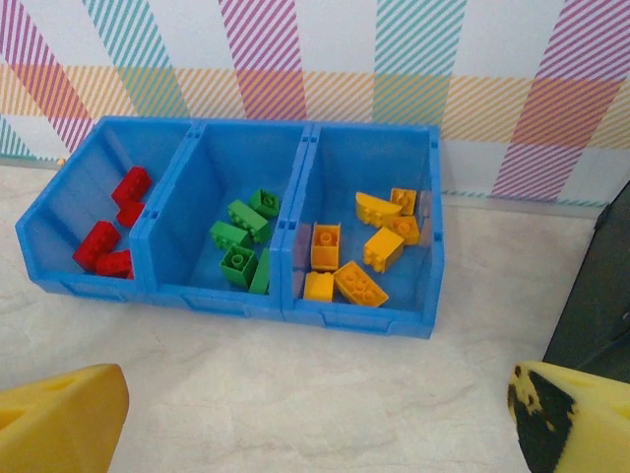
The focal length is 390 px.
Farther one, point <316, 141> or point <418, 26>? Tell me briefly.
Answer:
Looks like point <316, 141>.
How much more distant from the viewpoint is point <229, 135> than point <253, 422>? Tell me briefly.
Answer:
Roughly 5.1 inches.
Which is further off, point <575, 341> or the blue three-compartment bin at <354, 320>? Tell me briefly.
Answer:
The blue three-compartment bin at <354, 320>.
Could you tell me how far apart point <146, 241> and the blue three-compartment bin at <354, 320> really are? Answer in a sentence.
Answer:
That's roughly 9.1 inches.
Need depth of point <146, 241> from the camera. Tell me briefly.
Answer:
15.7 inches or so.
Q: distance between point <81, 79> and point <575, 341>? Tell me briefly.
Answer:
26.2 inches or so.
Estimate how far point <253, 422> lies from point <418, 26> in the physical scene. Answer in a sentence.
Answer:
My estimate is 17.4 inches.
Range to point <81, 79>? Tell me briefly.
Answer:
Roughly 21.6 inches.
